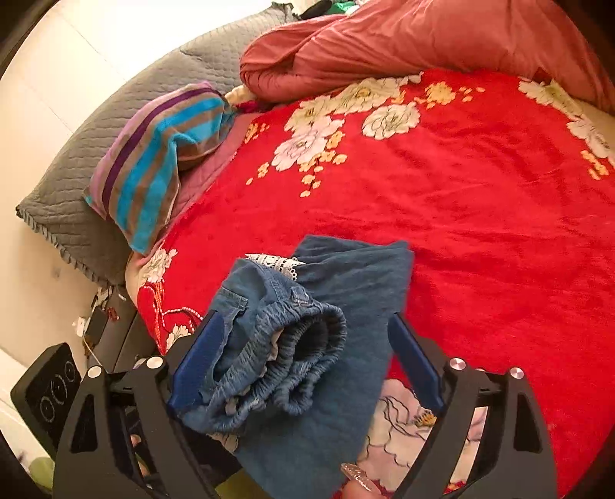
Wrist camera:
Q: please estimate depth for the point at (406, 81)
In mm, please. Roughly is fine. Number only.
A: 370
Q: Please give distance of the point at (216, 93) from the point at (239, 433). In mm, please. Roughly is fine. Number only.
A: 953
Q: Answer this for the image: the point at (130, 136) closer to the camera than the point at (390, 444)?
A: No
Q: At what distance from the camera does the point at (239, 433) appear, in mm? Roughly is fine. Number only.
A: 158
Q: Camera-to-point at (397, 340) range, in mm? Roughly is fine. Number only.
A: 99
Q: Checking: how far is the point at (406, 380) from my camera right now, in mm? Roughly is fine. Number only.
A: 139
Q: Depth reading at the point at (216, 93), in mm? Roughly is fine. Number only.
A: 679
